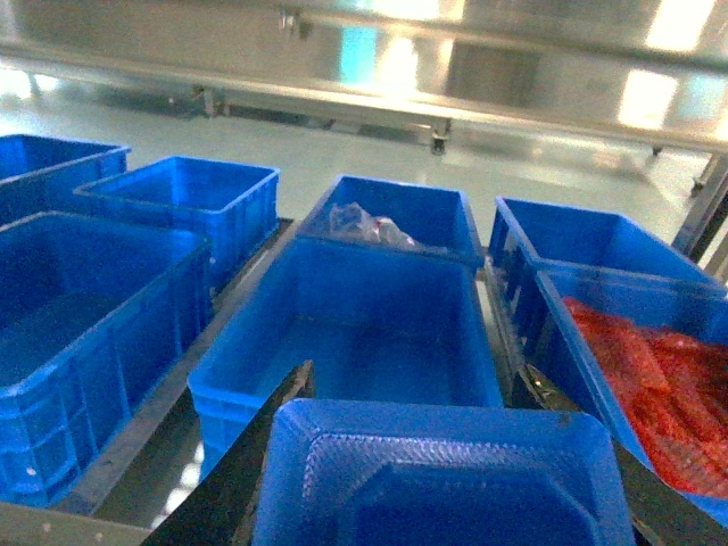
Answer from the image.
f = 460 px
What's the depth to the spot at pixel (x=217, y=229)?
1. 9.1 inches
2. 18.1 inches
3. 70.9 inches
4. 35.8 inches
4.
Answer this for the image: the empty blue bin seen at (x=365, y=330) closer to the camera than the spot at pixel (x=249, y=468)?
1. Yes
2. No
2.
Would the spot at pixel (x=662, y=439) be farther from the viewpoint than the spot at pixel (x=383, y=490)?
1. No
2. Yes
2.
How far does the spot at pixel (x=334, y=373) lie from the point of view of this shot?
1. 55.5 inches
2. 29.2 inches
2.
